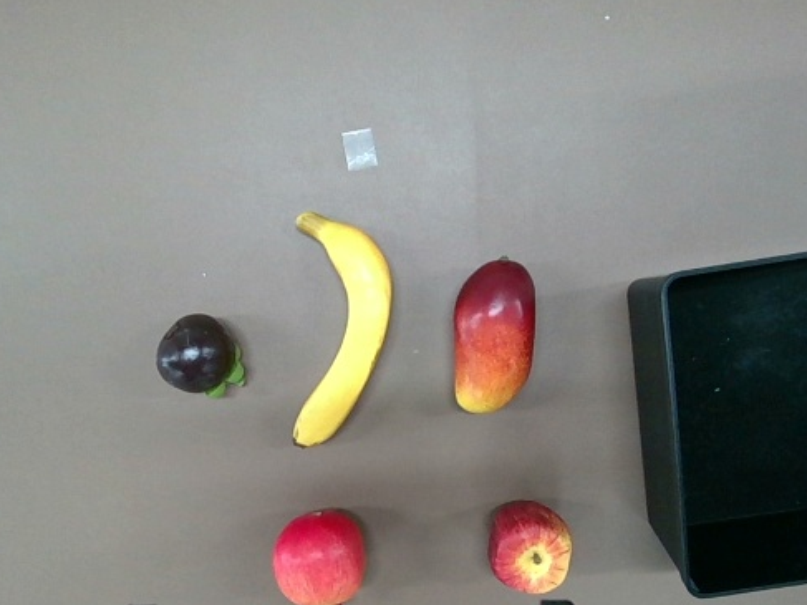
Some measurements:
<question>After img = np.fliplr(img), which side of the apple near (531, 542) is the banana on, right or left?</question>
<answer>right</answer>
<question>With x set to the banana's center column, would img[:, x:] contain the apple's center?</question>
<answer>yes</answer>
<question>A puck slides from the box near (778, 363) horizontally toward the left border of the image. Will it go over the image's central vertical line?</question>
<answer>yes</answer>
